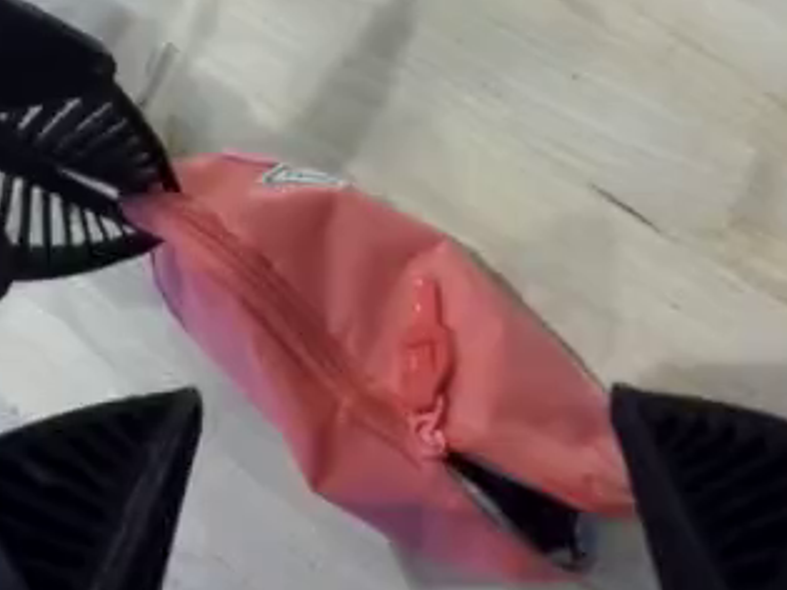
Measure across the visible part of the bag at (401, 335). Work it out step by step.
Physical size ≈ 9.3 cm
Edges: (291, 446), (475, 262)
Size in the image = √((475 - 291)² + (446 - 262)²) = 260 px
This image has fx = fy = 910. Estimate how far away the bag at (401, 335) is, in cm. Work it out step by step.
Depth = focal length · physical size / size in the image = 910 · 9.3 / 260 = 32.5 cm
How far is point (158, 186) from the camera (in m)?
0.32
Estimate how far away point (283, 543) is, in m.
0.39
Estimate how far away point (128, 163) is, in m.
0.31
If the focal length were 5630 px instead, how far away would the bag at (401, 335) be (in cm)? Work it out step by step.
Depth = focal length · physical size / size in the image = 5630 · 9.3 / 260 = 201.4 cm
